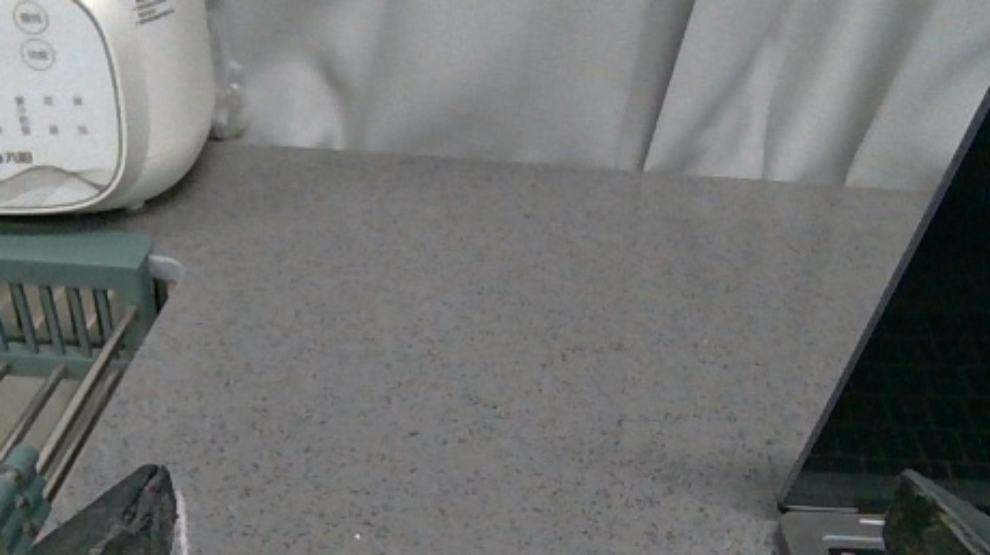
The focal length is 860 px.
1. Relative to my gripper, is the laptop on the left or the right? Format: JSON
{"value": "right"}
2. Checking: how far is the laptop from my camera right now? In inches, please. Format: JSON
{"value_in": 11.9}
